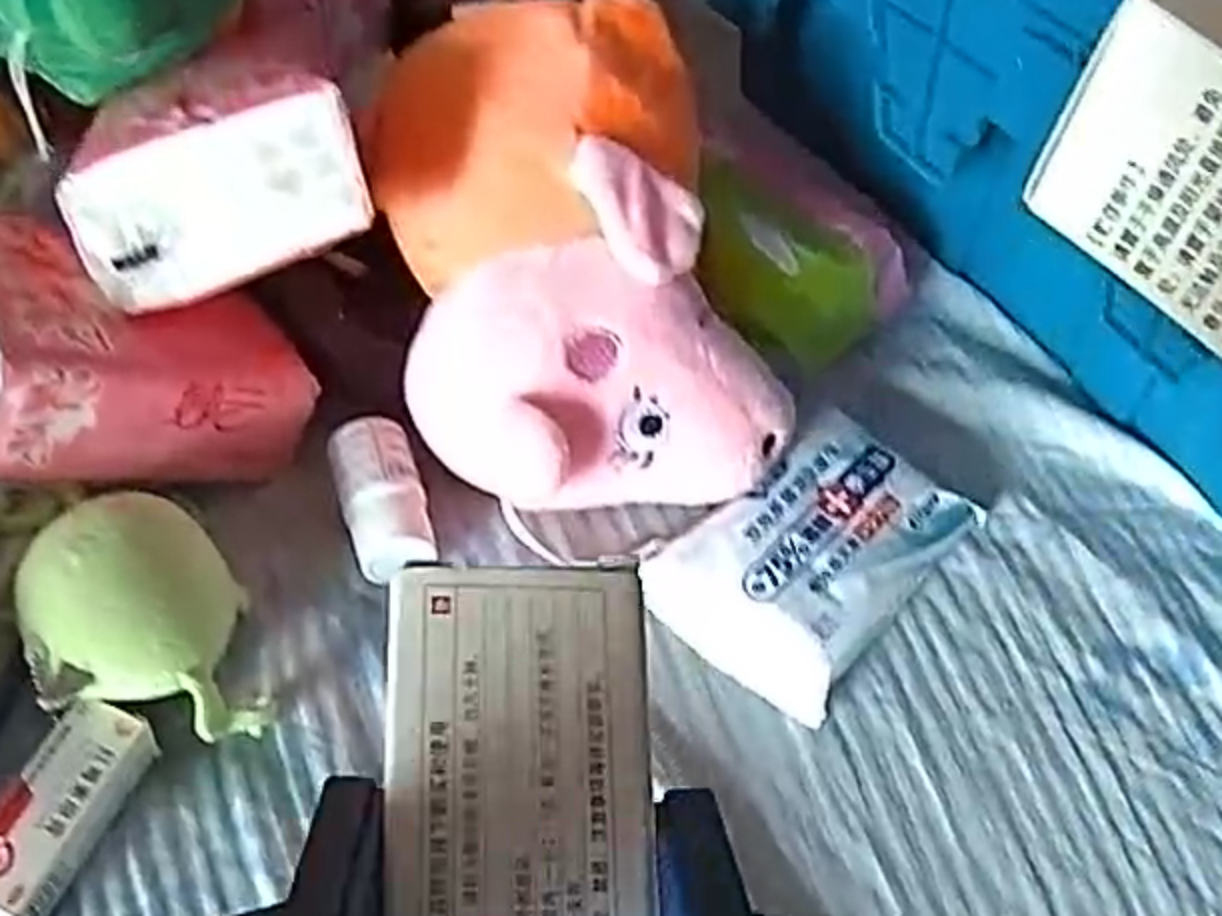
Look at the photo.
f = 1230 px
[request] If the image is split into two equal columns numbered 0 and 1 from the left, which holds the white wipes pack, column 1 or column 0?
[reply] column 1
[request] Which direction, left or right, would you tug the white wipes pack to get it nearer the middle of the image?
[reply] left
